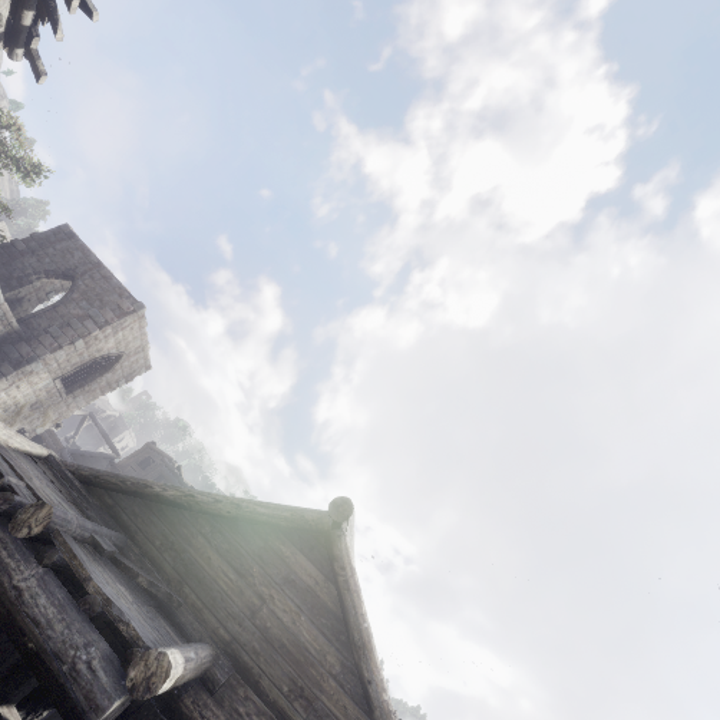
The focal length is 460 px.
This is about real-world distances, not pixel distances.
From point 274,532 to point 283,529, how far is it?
0.49 ft

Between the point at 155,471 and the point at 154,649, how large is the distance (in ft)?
104

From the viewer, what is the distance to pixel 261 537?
7877mm

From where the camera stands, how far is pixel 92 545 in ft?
21.1

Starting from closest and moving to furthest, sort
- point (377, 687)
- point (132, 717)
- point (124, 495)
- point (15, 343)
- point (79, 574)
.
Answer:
point (79, 574) → point (132, 717) → point (377, 687) → point (124, 495) → point (15, 343)

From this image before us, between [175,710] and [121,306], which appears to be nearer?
[175,710]

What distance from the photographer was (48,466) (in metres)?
8.06

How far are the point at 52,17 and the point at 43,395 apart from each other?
16.9 m

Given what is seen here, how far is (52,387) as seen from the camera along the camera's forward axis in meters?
21.4

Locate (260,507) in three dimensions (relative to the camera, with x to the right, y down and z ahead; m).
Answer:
(-1.69, 2.50, 7.98)

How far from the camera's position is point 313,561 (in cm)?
772

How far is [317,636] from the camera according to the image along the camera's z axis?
7.15 m

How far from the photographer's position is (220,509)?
26.1 feet

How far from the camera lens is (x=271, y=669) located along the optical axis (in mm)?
6887

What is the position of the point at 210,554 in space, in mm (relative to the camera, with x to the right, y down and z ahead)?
(-2437, 3166, 7686)

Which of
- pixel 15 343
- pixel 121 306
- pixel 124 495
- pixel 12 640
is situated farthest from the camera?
pixel 121 306

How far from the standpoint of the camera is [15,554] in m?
5.31

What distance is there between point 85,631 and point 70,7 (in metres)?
10.3

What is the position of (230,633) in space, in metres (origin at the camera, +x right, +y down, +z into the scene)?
(-1.95, 4.11, 7.10)

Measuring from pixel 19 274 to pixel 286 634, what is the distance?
21.1 meters

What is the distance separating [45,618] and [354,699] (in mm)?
4284

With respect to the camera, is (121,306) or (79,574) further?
(121,306)

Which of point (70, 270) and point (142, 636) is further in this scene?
point (70, 270)
